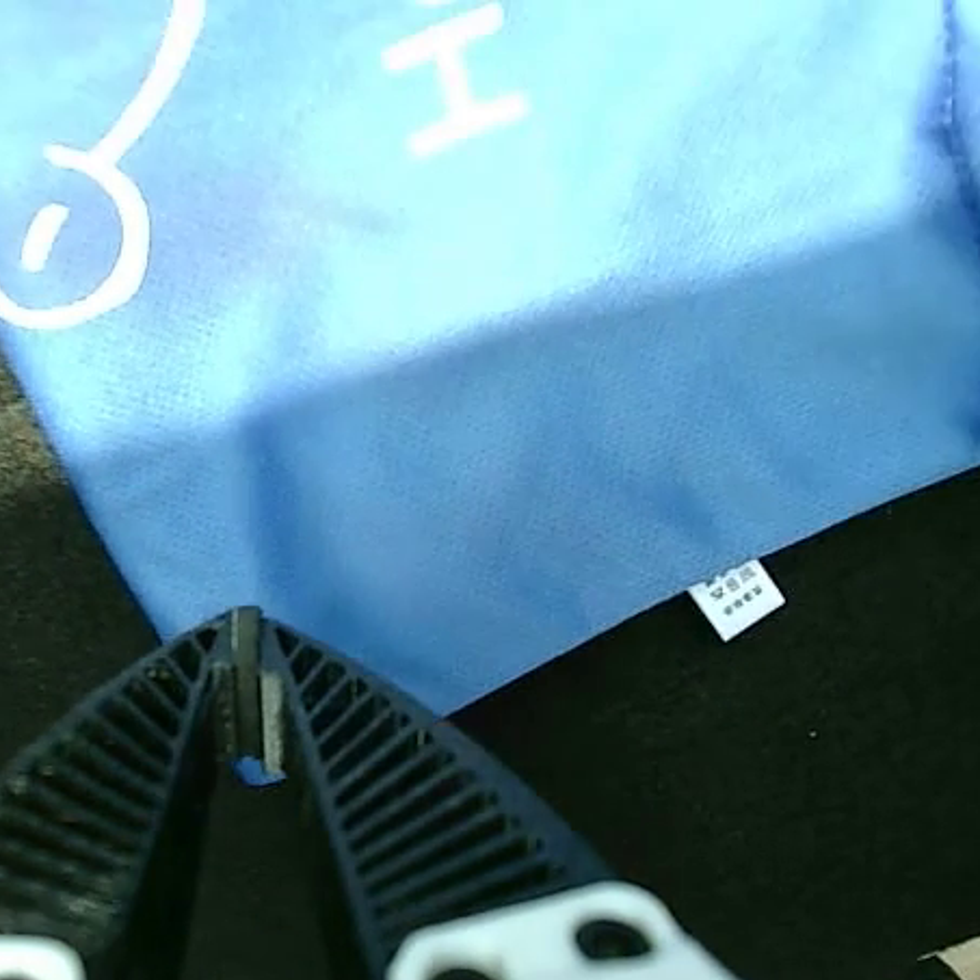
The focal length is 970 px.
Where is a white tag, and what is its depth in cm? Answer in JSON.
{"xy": [732, 600], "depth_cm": 20.1}
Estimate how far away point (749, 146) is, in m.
0.17
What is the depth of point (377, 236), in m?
0.17
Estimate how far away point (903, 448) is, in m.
0.19
